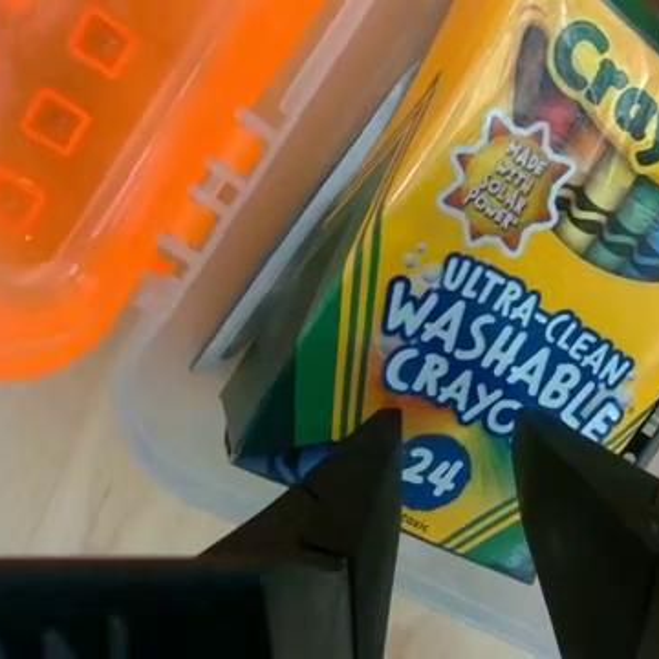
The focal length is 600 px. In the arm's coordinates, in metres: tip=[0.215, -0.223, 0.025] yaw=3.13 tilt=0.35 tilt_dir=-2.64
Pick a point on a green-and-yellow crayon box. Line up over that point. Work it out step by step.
Green-and-yellow crayon box: pixel (575, 291)
Going straight down, the gripper lands at: (451, 439)
Gap right in the picture ≈ 0.021 m
Gap up in the picture ≈ 0.027 m
Picture right, in the arm's axes = (cos(yaw), sin(yaw)) = (cos(3.13), sin(3.13)) = (-1.000, 0.012)
Picture up, in the arm's axes = (-sin(yaw), cos(yaw)) = (-0.012, -1.000)
Move = gap right × picture right + gap up × picture up = 0.021 × (-1.000, 0.012) + 0.027 × (-0.012, -1.000) = (-0.021, -0.027) m
Goal = tip + move = (0.215, -0.223) + (-0.021, -0.027) = (0.194, -0.250) m
Length of the move = √((-0.021)² + (-0.027)²) = 0.034 m
Lined up to begin with (within 0.02 m)? 0.034 ≥ 0.02, so no
